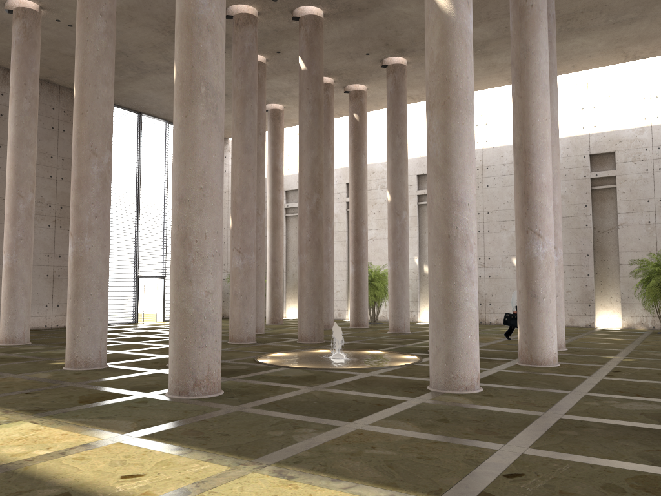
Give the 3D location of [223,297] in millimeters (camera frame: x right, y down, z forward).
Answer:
(-6183, 2841, 32929)

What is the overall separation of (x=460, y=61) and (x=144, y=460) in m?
7.49

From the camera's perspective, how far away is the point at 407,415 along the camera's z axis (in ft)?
24.1

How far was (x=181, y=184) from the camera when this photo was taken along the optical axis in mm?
8803

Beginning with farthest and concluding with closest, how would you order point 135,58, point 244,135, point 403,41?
1. point 135,58
2. point 403,41
3. point 244,135

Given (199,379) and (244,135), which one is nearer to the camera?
(199,379)

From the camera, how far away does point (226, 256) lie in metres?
33.3

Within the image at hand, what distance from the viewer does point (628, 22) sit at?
19147 millimetres

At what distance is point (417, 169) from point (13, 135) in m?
18.1

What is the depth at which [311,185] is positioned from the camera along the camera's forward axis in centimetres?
1770

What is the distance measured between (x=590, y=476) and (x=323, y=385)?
5255 millimetres

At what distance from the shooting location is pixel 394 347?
15944 millimetres

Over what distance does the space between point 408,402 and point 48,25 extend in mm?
18148

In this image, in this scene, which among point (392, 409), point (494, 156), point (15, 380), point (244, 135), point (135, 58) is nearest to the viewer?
point (392, 409)

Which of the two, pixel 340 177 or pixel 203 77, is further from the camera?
pixel 340 177

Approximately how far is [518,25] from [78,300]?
11.1 m

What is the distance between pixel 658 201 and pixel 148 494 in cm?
2381

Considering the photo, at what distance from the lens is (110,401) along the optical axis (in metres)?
8.31

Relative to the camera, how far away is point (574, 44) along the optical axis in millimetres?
20815

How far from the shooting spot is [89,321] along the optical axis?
11.7 m

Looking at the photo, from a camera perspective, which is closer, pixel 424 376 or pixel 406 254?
pixel 424 376

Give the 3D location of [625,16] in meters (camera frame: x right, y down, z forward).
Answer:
(9.65, -7.56, 18.70)

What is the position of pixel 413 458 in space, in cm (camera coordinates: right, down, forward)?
(79, 201, 548)
